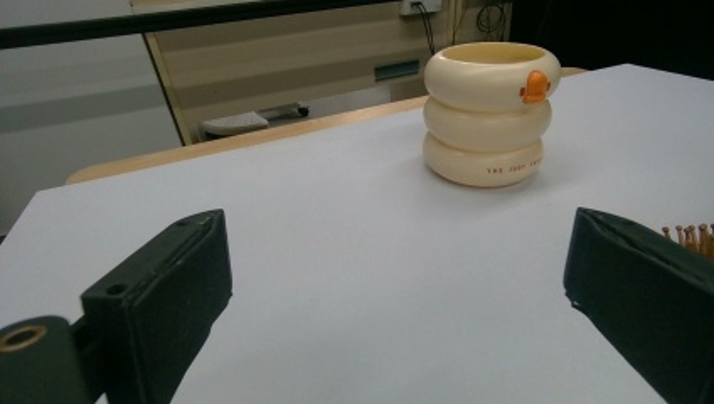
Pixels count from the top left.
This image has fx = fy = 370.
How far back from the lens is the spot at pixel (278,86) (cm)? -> 141.8 cm
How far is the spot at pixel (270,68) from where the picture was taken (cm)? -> 137.0 cm
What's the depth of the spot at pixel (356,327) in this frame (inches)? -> 7.7 in
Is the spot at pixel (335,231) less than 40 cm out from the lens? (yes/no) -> yes
